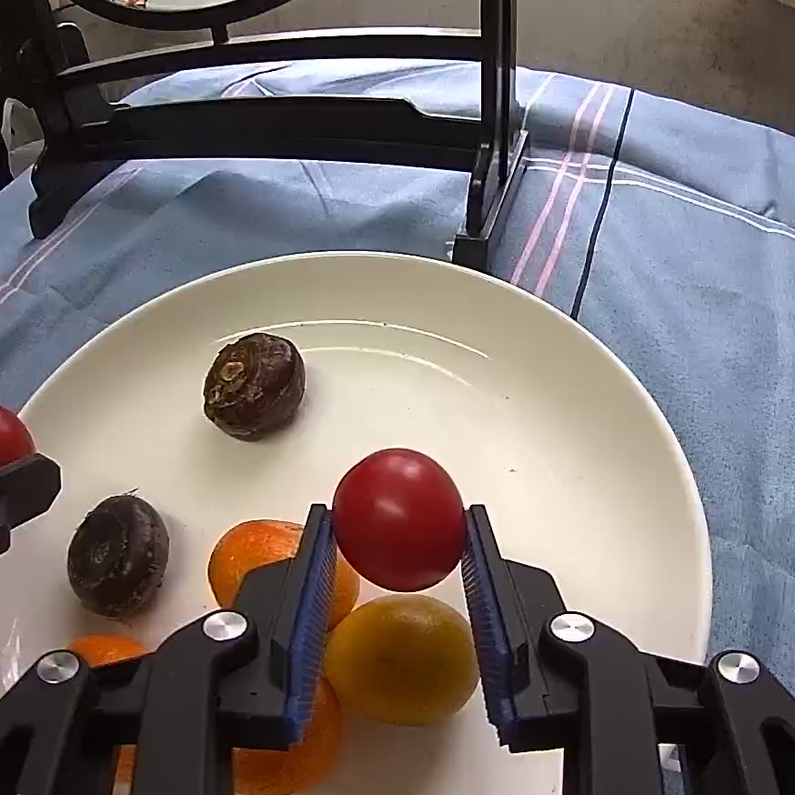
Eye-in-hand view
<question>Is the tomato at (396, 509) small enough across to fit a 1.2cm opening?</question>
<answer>Nope</answer>
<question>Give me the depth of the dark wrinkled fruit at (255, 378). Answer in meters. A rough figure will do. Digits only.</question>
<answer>0.20</answer>
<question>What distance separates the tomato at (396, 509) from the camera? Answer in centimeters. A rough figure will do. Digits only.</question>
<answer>11</answer>
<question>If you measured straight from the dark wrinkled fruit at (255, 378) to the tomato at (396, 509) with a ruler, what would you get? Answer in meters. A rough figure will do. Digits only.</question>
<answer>0.11</answer>
